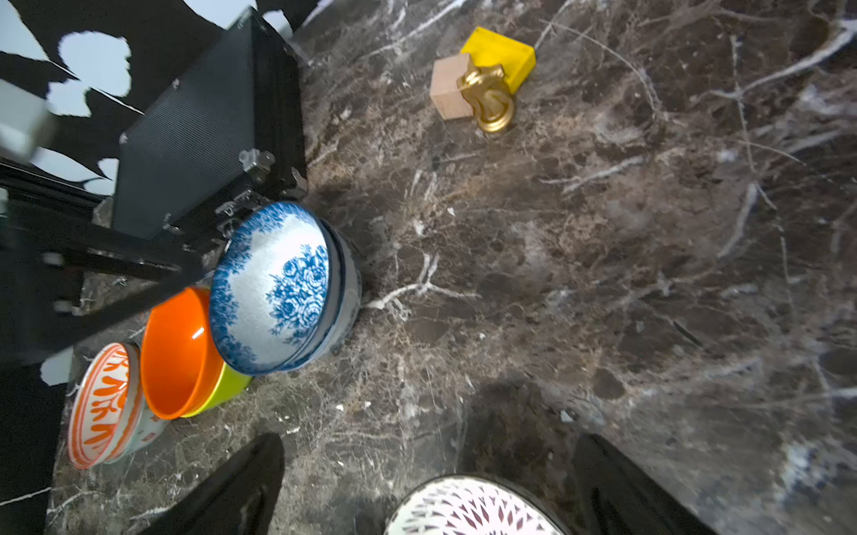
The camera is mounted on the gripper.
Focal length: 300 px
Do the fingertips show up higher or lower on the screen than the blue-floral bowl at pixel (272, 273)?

Lower

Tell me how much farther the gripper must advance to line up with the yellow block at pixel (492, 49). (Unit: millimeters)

Approximately 227 mm

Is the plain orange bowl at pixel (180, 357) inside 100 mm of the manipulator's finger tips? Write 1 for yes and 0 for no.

0

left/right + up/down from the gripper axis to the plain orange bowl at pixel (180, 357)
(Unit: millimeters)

245 mm left / 114 mm down

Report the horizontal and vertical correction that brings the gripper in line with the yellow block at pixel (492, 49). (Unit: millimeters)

52 mm right / 131 mm up

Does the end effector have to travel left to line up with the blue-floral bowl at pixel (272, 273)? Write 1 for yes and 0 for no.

1

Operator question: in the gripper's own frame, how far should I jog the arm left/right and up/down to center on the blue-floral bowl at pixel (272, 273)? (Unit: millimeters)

133 mm left / 27 mm down

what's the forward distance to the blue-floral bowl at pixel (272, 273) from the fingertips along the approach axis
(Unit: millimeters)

Approximately 168 mm

